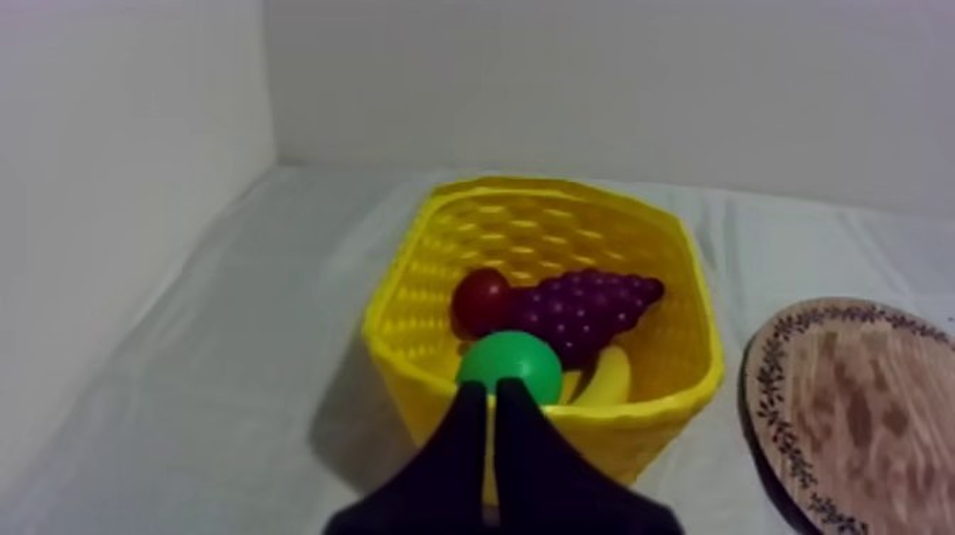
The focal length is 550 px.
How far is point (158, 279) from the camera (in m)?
0.463
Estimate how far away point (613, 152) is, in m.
0.636
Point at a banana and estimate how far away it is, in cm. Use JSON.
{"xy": [610, 383], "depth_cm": 34.8}
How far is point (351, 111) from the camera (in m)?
0.646
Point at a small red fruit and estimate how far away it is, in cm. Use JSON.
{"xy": [481, 300], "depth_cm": 39.7}
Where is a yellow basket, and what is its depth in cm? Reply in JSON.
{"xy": [427, 242], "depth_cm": 37.1}
